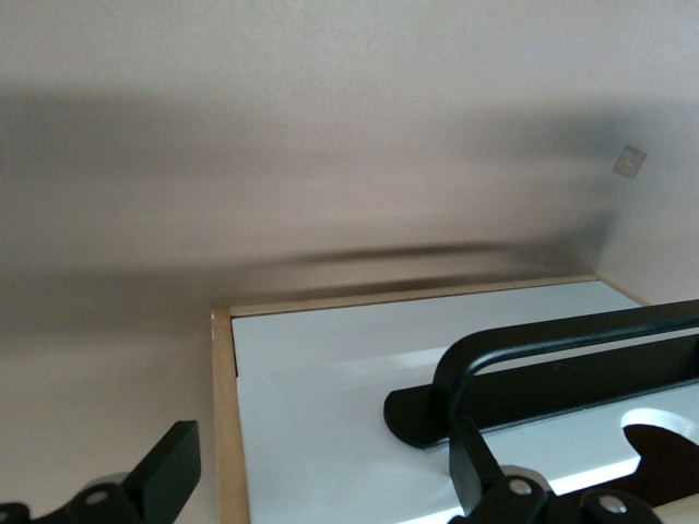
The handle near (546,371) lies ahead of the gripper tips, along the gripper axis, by 6.1 cm.
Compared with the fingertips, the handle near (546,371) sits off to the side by 11.4 cm to the right.
